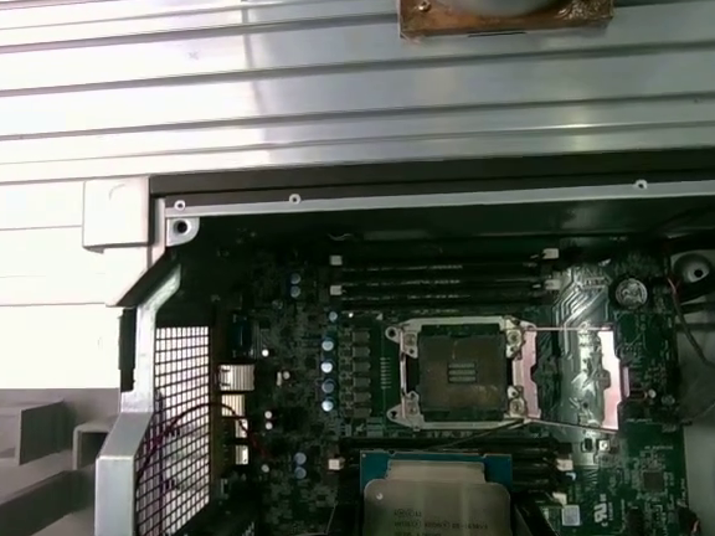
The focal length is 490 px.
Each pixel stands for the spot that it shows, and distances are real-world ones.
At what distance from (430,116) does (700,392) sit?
0.895 feet

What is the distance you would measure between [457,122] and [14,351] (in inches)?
15.17

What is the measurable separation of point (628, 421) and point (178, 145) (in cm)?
38.5

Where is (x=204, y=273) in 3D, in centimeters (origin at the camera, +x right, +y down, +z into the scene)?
(-7.9, 0.3, 25.4)

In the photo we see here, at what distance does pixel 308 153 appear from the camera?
1.263 feet

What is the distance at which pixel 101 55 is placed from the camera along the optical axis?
1.336 feet

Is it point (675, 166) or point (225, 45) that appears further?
point (225, 45)

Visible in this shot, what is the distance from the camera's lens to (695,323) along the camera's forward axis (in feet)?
1.111

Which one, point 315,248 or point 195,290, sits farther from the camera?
point 315,248

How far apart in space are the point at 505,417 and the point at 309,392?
0.442ft

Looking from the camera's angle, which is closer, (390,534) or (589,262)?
(390,534)

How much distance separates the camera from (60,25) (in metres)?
0.413

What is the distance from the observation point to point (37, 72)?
40.9cm

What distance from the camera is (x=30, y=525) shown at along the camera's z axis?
0.319 metres

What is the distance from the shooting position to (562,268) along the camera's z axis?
1.076 feet

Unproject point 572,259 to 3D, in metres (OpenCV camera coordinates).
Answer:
(0.145, -0.005, 0.328)

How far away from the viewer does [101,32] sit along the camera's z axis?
410 mm

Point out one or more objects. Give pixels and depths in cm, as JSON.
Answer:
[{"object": "cpu", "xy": [436, 519], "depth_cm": 13.9}, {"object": "plate", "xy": [580, 370], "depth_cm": 31.8}]
